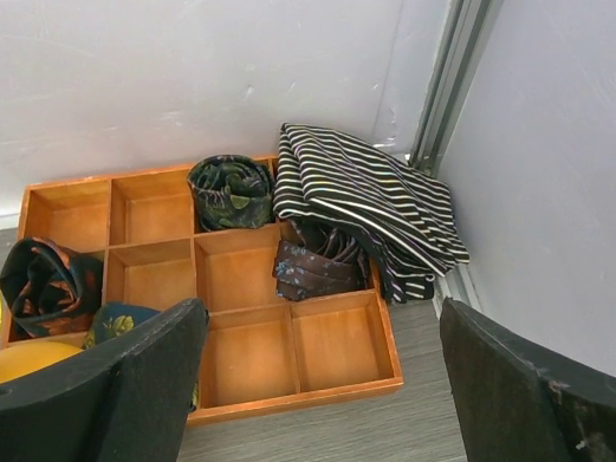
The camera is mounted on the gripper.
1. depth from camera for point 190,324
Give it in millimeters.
The camera sees point 190,324 at a depth of 136 mm.
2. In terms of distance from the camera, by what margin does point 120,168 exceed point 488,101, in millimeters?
In this image, point 120,168 is behind point 488,101 by roughly 95 mm.
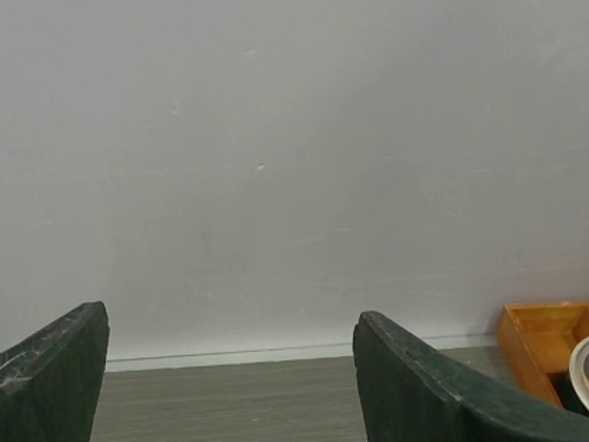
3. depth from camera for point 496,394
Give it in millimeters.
The camera sees point 496,394 at a depth of 91 mm.
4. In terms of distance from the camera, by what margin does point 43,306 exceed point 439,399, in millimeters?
In this image, point 43,306 is behind point 439,399 by roughly 453 mm.
